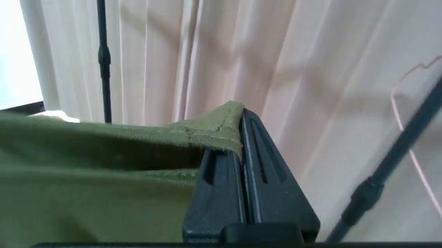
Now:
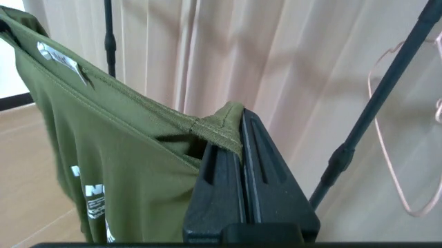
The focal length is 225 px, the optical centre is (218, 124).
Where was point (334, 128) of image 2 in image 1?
[349, 148]
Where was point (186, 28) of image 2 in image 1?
[187, 40]
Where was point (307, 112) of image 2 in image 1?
[319, 130]
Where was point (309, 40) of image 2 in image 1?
[321, 53]
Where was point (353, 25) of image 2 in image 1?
[372, 35]
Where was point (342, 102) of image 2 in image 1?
[359, 120]
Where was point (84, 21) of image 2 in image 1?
[81, 32]
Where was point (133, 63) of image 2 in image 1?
[132, 76]
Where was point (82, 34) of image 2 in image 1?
[79, 46]
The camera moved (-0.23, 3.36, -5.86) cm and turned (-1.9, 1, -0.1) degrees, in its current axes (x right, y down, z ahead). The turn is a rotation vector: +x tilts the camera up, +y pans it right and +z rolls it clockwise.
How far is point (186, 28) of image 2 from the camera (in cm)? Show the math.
Match in image 1: (187, 40)
Lens distortion: small
Without the rotation = (187, 40) rotated by (1.9, -1, 0.1) degrees = (183, 31)
Parallax in x = 183 - 186 = -3 px, too small to triangulate
Estimated depth: about 73.1 cm
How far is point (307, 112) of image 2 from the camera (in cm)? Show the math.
Match in image 1: (319, 130)
Lens distortion: small
Without the rotation = (319, 130) rotated by (1.9, -1, 0.1) degrees = (314, 123)
Parallax in y = 123 - 112 = 11 px
Pixels from centre = 123 - 124 = -1 px
Depth = (focal length * move down - pixels from centre * move ahead) / parallax = (225 * 3.36 - (-1) * (-5.86)) / 11 = (756 - 5.86) / 11 = 750.14 / 11 = 68.2 cm
